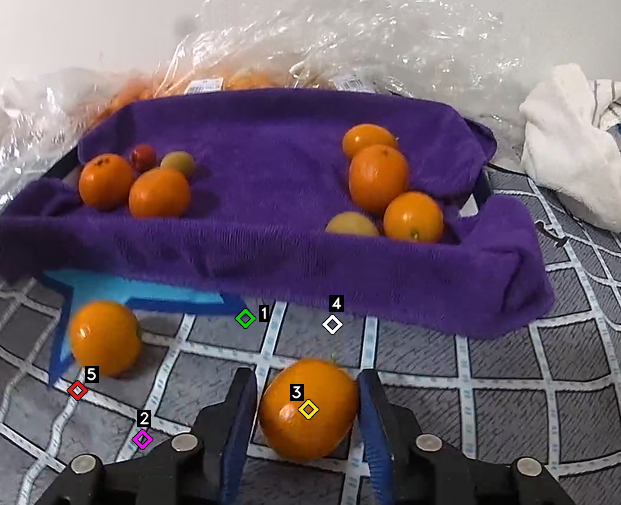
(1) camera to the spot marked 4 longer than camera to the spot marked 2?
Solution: Yes
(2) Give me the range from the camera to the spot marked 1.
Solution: 15cm
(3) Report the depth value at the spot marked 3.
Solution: 9cm
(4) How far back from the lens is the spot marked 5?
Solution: 12cm
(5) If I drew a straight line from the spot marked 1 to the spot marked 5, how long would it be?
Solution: 9cm
